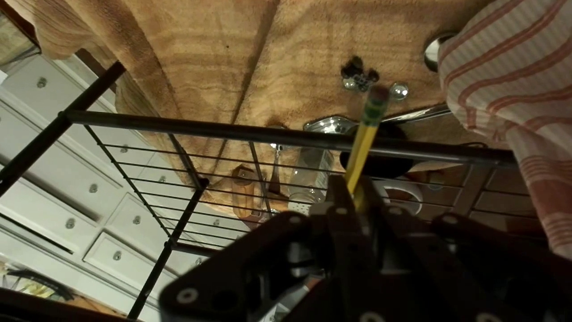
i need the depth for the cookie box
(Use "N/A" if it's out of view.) N/A
What's the distance to the yellow pencil from the camera position? (Use "N/A" if it's out of view.) 14.1 cm.
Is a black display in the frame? No.
